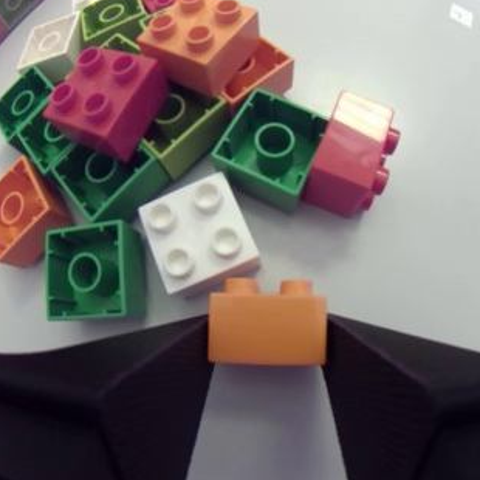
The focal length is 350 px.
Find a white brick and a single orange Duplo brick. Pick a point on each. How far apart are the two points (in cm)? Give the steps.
White brick: at (198, 239), depth: about 10.9 cm
Single orange Duplo brick: at (268, 319), depth: about 9.1 cm
Gap across the image: about 3.0 cm
Depth gap = 10.9 - 9.1 = 1.8 cm
Total distance = sqrt(gap across the image^2 + depth gap^2) = sqrt(3.0^2 + 1.8^2) = 3.5 cm
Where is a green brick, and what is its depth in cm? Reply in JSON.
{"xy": [93, 270], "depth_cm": 11.5}
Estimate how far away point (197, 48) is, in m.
0.100
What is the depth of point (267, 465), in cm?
10.6
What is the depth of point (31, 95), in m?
0.125
